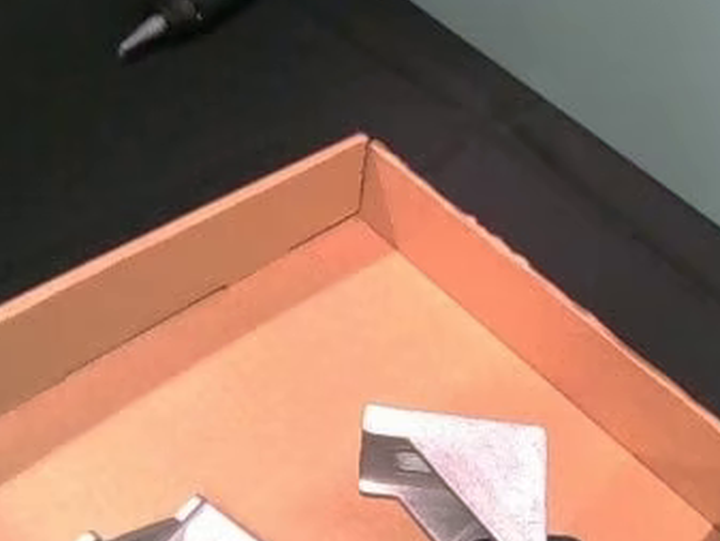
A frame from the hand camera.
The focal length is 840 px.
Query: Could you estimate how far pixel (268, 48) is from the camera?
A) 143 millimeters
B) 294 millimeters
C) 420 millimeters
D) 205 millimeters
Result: C
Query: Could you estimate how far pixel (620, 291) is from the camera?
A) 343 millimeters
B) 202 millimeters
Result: A
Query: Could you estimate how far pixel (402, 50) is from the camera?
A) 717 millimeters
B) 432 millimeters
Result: B
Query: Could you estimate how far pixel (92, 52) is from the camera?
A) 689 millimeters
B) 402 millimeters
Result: B
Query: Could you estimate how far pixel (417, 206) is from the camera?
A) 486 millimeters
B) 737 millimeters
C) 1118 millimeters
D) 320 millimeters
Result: D
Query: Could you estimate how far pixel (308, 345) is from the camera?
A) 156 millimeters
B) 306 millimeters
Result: B
